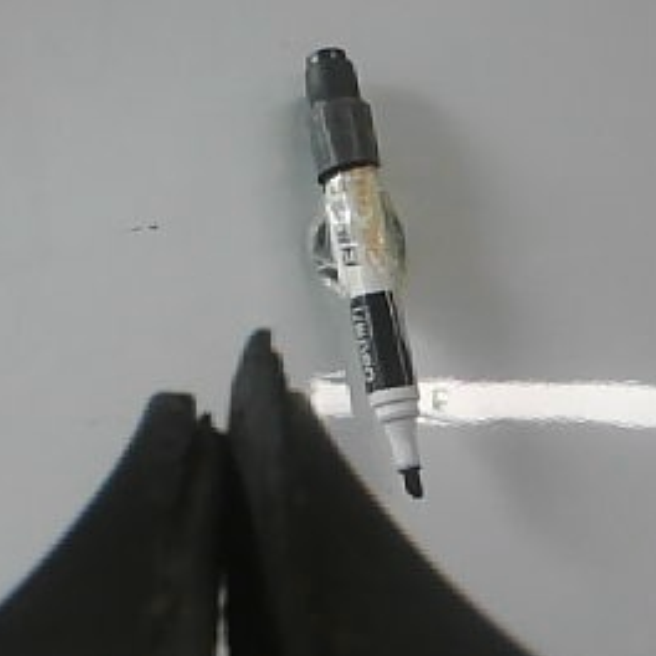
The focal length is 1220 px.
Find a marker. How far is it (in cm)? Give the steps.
Pixel: (366, 242)
Edge pixels: (328, 48), (412, 495)
Apparent size = sqrt((412 - 328)**2 + (495 - 48)**2) = 455 px
Real size ~ 13.6 cm
Depth = focal length * real size / apparent size = 1220 * 13.6 / 455 = 36.5 cm
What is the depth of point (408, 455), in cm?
34.5
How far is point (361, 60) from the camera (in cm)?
39.9
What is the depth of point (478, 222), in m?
0.39
